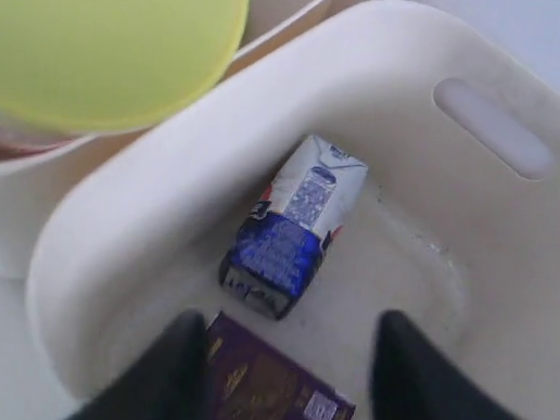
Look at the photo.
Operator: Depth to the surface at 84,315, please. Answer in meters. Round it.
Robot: 0.23 m
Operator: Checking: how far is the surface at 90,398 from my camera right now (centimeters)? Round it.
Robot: 19 cm
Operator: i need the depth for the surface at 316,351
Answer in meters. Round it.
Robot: 0.32 m
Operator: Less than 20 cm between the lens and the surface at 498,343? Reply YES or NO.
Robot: NO
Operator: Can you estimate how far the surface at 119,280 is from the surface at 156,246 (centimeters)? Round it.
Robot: 3 cm
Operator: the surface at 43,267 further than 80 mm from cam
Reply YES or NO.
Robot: YES
